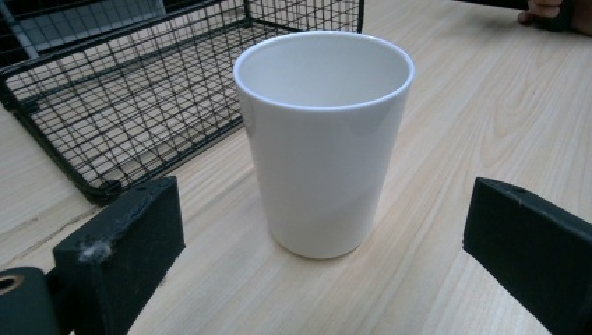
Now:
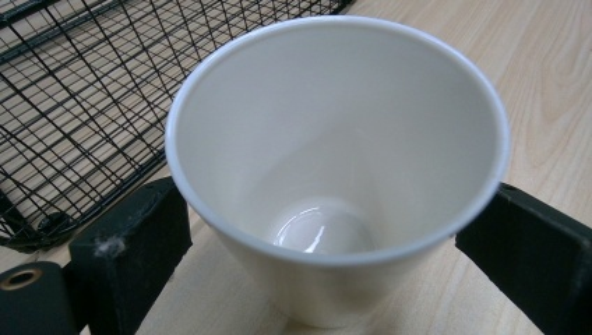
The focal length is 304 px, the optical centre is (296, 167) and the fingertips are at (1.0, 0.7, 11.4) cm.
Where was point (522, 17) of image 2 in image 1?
[482, 70]
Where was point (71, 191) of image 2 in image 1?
[124, 165]
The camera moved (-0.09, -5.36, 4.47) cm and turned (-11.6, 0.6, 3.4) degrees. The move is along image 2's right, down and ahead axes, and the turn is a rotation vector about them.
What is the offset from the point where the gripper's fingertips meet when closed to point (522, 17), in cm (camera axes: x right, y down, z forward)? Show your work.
Same point in image 1: (482, 70)
Lens distortion: small
With the camera's turn undone = (482, 70) rotated by (11.6, -0.6, -3.4) degrees = (487, -15)
Shift in x = 487 - 522 = -35 px
Pixels from centre = 487 - 296 = 191 px
Depth = (focal length × move right - pixels from centre × move ahead) / shift = (304 × (-0.09) - 191 × 4.47) / (-35) = (-27.36 - 853.77) / (-35) = -881.13 / (-35) = 25.2 cm
Right of the camera ≈ 19.0 cm
Down from the camera ≈ -12.6 cm
From the fingertips = (right, down, depth) - fingertips = (19.0, -12.6, 25.2) - (1.0, 0.7, 11.4) = (18.0, -13.3, 13.8) cm
Between the fingers? no
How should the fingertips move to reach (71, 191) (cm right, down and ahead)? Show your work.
Same point in image 1: (124, 165)
Lens distortion: small
With the camera's turn undone = (124, 165) rotated by (11.6, -0.6, -3.4) degrees = (115, 113)
Shift in y = 113 - 191 = -78 px
Pixels from centre = 113 - 167 = -54 px
Depth = (focal length × move down - pixels from centre × move ahead) / shift = (304 × (-5.36) - (-54) × 4.47) / (-78) = (-1629.44 - (-241.38)) / (-78) = -1388.06 / (-78) = 17.8 cm
Right of the camera = (x - centre x) × depth / focal length = (71 - 296) × 17.8 / 304 = -13.2 cm
Down from the camera = (y - centre y) × depth / focal length = (191 - 167) × 17.8 / 304 = 1.4 cm
From the fingertips = (right, down, depth) - fingertips = (-13.2, 1.4, 17.8) - (1.0, 0.7, 11.4) = (-14.2, 0.7, 6.4) cm
Between the fingers? no
